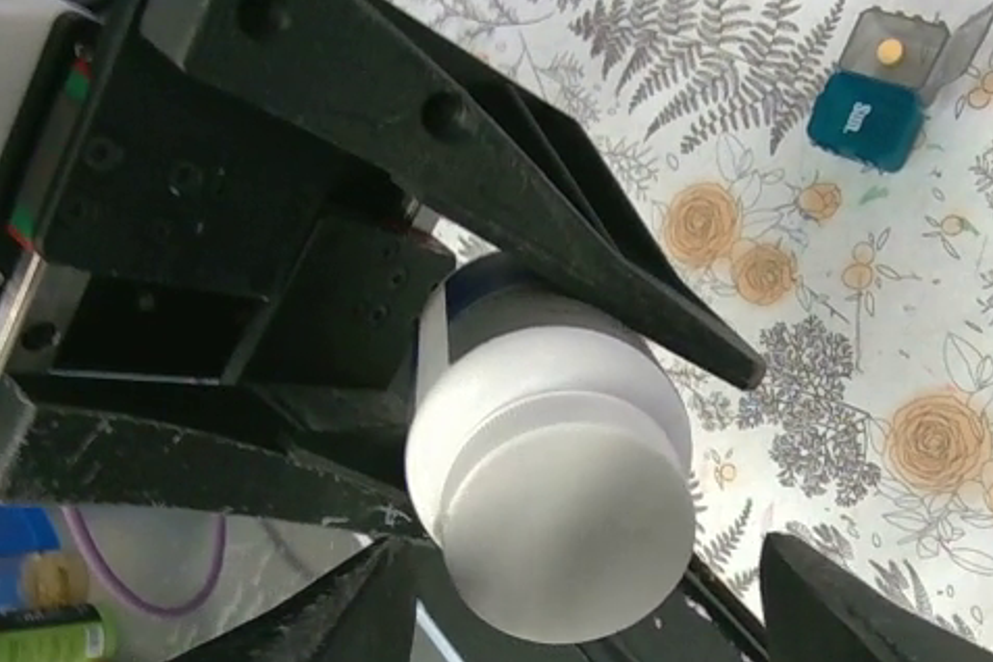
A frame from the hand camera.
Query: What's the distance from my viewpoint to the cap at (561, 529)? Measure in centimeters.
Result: 13.6 cm
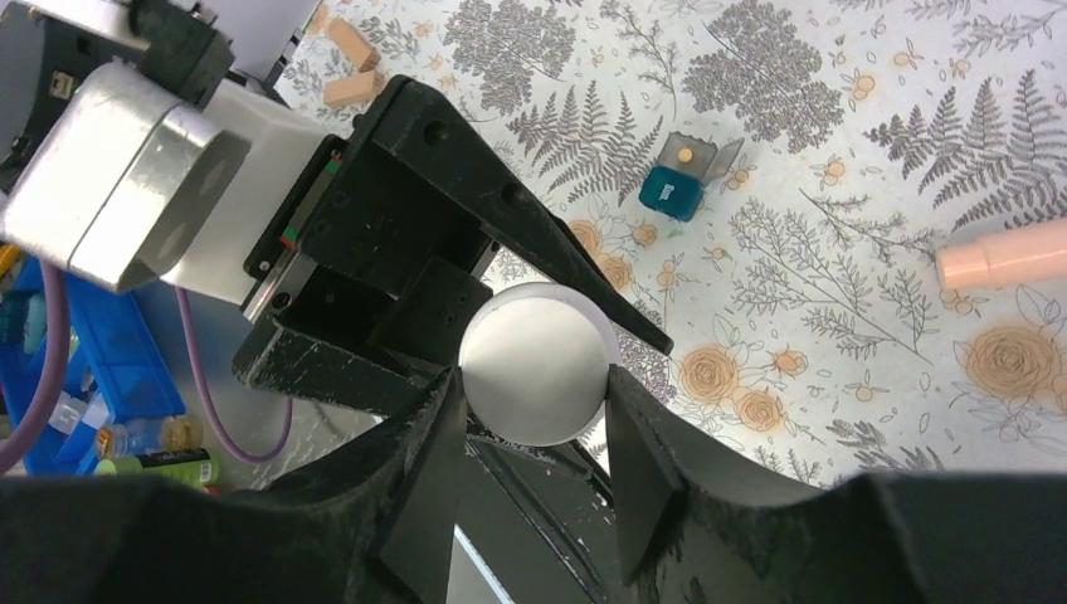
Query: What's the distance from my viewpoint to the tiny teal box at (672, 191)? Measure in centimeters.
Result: 39.2 cm
